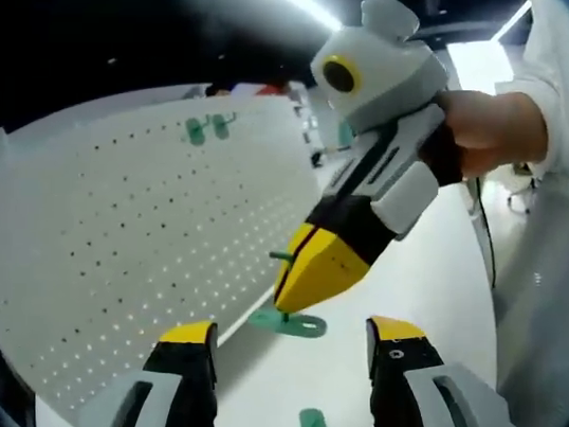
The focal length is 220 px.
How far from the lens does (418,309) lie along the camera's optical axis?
0.247m

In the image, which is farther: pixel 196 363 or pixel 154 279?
pixel 154 279

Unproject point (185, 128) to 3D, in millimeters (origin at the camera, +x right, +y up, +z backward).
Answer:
(-150, 128, -300)

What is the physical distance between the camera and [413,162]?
8.5 centimetres

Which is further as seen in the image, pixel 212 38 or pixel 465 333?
pixel 212 38

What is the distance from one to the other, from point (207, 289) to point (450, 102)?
1.159 ft

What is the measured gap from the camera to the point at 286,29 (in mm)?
2530

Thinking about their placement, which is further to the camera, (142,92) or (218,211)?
(142,92)

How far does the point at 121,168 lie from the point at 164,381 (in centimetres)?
26.6

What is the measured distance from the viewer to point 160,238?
263 mm

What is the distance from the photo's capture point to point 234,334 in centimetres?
32.7

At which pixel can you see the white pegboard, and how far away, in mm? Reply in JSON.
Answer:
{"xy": [127, 233], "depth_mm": 227}

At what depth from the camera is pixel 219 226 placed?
34.0 centimetres

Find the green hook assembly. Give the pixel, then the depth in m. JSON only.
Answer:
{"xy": [288, 322], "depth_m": 0.104}

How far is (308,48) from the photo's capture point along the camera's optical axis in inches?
128.05

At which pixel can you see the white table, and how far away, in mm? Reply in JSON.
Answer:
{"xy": [433, 276], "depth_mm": 291}

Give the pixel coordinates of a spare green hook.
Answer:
[313, 425]

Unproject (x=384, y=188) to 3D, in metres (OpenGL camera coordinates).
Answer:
(0.042, 0.011, -0.088)

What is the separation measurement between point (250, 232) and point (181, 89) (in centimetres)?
323.8

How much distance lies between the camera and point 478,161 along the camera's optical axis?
117mm

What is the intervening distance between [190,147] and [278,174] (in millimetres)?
200
